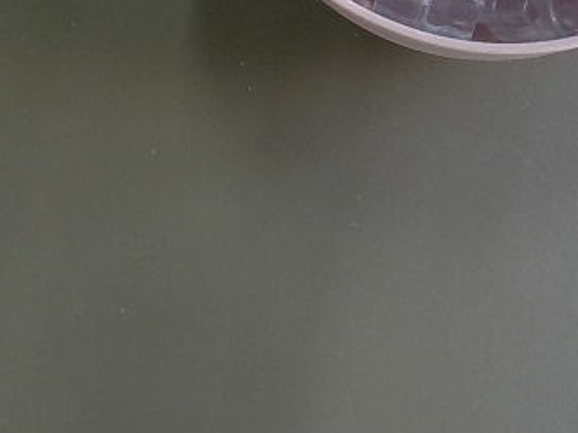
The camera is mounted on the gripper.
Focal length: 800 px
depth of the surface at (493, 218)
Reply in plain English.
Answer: Along the camera's viewing axis, the surface at (493, 218) is 338 mm out.
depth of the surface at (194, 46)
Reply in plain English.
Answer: Along the camera's viewing axis, the surface at (194, 46) is 353 mm out.
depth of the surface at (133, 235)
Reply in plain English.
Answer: Along the camera's viewing axis, the surface at (133, 235) is 350 mm out.
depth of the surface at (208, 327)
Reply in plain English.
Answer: Along the camera's viewing axis, the surface at (208, 327) is 345 mm out.
